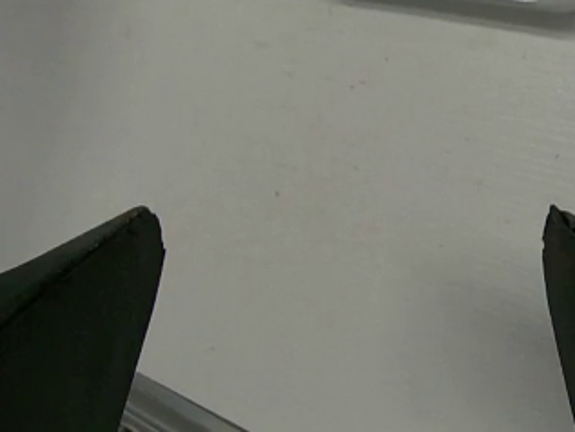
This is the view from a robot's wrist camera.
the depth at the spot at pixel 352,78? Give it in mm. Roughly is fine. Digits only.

338

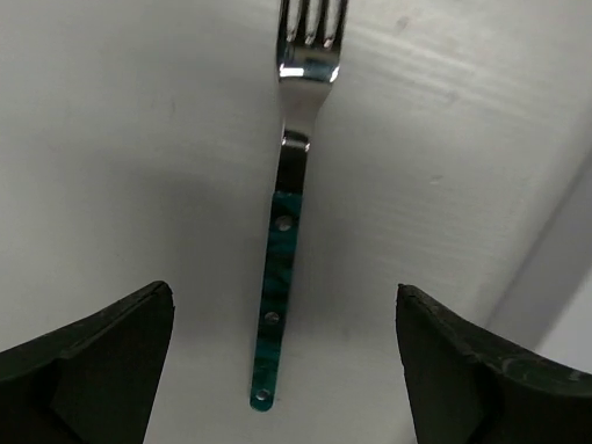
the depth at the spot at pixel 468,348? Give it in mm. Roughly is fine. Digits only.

89

